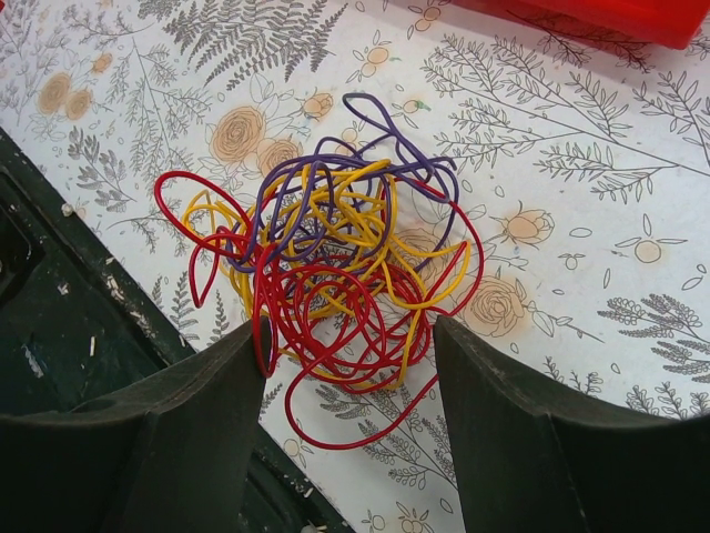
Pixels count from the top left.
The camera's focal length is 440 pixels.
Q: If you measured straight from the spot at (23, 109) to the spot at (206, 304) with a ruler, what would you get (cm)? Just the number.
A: 29.4
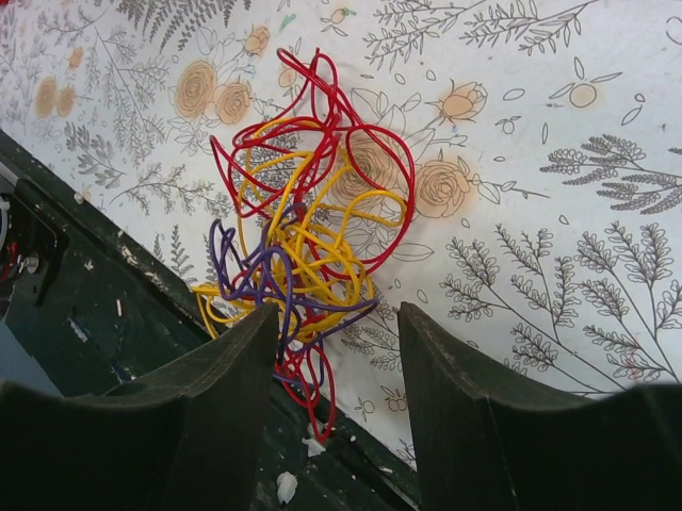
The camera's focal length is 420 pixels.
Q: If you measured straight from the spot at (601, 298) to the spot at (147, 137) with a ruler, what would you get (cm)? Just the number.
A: 29.7
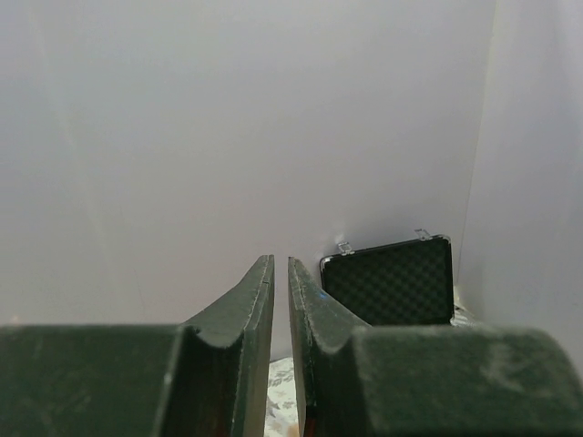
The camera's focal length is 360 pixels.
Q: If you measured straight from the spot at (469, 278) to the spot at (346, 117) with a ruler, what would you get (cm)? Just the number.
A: 57.1
